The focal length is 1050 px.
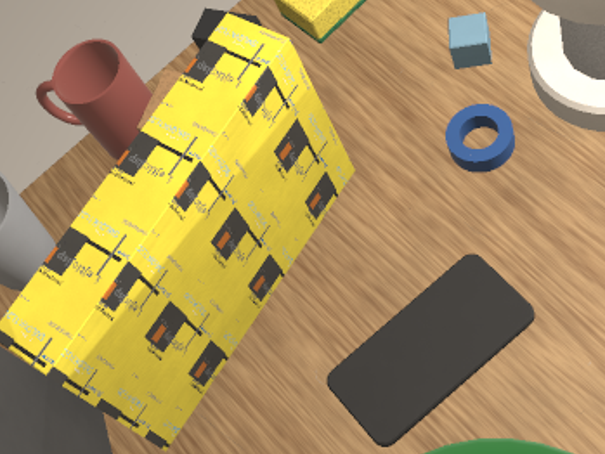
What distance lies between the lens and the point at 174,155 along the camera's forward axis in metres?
0.719

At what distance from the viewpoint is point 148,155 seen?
0.725m

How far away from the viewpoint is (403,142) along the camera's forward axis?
90.3 cm

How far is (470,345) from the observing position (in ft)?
2.619

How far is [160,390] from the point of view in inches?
31.21

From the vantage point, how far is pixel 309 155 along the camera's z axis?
2.716 feet

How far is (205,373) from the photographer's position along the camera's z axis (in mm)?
838

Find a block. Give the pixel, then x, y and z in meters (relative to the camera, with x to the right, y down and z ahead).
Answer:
[468, 40], at (0.141, -0.158, 0.889)
